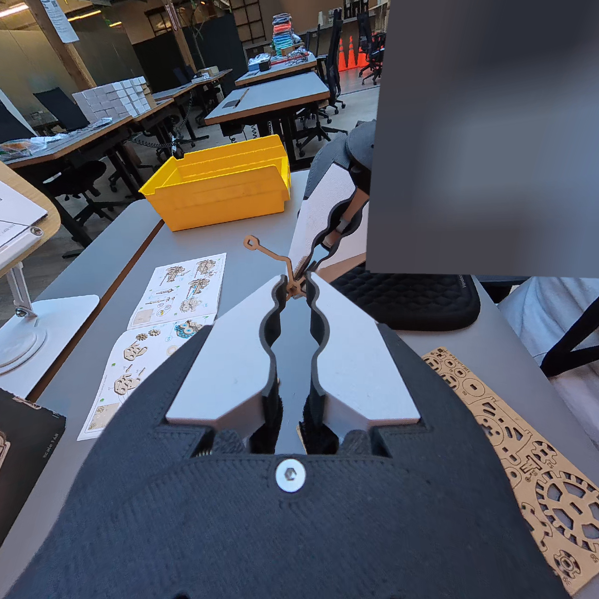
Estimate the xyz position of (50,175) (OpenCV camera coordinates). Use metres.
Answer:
(-1.835, -0.915, 1.854)

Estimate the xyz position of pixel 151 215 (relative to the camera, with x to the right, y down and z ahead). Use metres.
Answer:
(-0.393, -0.225, 0.671)

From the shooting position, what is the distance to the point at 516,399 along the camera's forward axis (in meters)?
0.234

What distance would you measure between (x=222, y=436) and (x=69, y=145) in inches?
100.89

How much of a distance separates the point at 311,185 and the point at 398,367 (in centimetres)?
14.4

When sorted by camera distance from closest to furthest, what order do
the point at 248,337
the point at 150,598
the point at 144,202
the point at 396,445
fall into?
1. the point at 150,598
2. the point at 396,445
3. the point at 248,337
4. the point at 144,202

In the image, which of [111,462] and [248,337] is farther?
[248,337]

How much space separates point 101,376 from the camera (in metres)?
0.331

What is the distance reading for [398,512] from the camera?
4.5 cm

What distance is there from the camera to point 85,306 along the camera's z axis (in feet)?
1.429

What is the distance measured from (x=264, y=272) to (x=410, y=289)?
22.7 centimetres

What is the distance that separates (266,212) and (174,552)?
0.566 meters

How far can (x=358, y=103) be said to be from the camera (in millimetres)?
4339

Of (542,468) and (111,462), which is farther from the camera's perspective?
(542,468)

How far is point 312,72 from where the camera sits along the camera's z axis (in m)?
2.190

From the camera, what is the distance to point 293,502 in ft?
0.153

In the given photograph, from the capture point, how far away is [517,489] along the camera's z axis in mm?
191

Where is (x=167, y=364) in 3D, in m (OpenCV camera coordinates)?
(-0.042, 0.020, 0.080)

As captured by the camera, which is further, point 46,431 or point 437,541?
point 46,431

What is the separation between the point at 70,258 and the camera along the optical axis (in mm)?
2238

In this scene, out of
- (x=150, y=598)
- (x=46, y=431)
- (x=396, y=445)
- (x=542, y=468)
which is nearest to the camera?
(x=150, y=598)

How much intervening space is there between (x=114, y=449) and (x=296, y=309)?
0.299 m

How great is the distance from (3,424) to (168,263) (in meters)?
0.320
